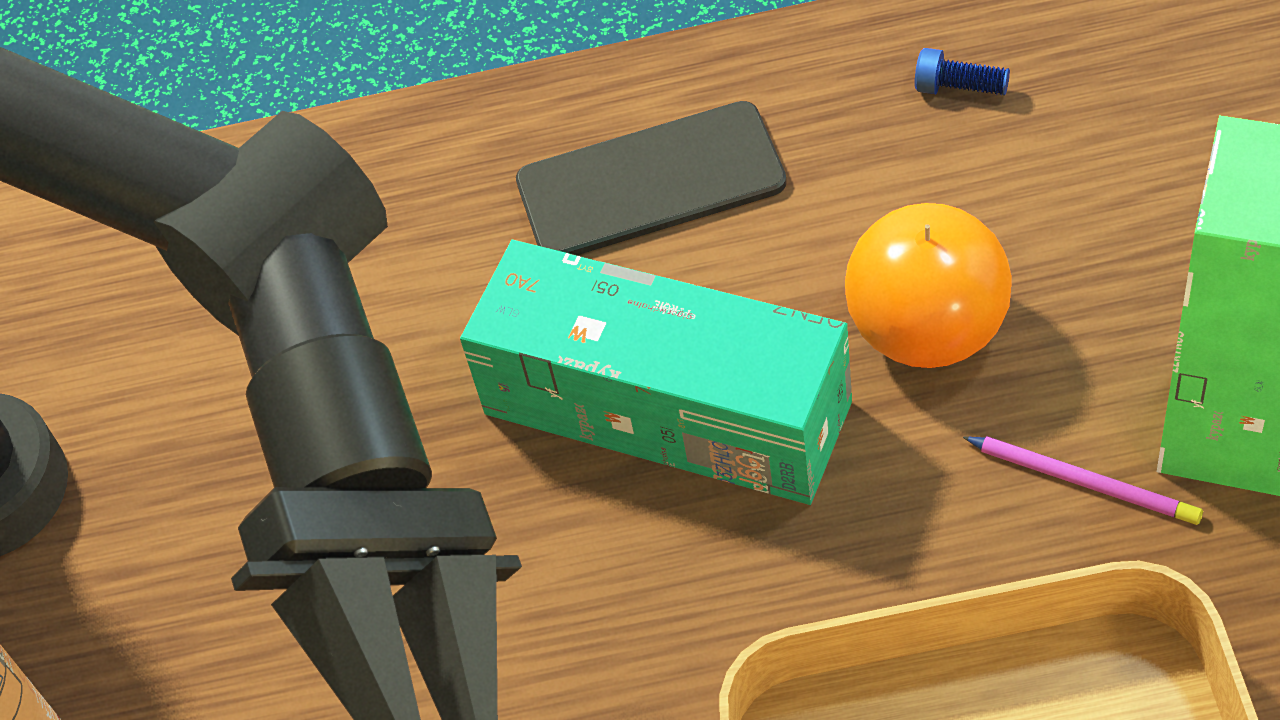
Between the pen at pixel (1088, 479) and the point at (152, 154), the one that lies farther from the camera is the pen at pixel (1088, 479).
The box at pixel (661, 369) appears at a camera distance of 101 cm.
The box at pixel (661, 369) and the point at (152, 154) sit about 28 cm from each other.
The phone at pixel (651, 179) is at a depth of 116 cm.
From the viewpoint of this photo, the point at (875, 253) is 104 cm away.
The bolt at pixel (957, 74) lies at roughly 117 cm from the camera.
